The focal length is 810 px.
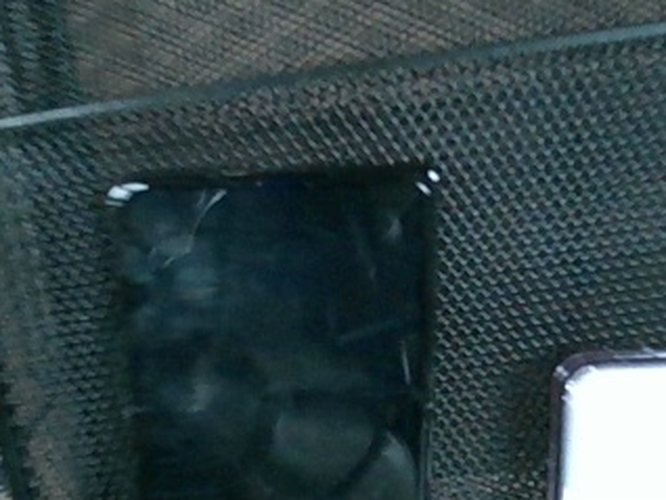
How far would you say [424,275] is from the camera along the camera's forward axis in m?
0.181

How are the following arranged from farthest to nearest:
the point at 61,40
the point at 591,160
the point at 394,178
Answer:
the point at 591,160 → the point at 61,40 → the point at 394,178

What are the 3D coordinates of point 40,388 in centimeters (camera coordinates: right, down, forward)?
(-8.6, 4.1, 22.9)

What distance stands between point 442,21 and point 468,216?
0.073m

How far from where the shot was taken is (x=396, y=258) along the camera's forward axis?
17.9 centimetres

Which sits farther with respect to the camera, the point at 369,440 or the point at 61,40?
the point at 61,40

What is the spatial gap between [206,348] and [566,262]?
0.625 ft

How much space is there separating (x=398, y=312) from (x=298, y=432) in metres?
0.037

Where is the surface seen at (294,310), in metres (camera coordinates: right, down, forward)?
(-0.009, 0.014, 0.181)

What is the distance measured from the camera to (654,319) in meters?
0.338

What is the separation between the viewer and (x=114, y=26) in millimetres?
292

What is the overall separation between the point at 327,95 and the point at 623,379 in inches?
6.32

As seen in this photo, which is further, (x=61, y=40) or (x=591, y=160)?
(x=591, y=160)

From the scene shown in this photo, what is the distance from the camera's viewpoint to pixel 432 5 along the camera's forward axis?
0.300 meters

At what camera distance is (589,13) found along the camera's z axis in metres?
0.306

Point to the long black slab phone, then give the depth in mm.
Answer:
(277,494), 194 mm

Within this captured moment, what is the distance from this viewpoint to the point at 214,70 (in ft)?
0.981

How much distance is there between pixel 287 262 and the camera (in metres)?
0.178
